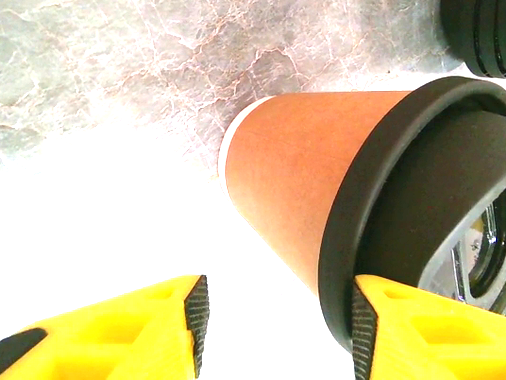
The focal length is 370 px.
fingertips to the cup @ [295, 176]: 31 millimeters.
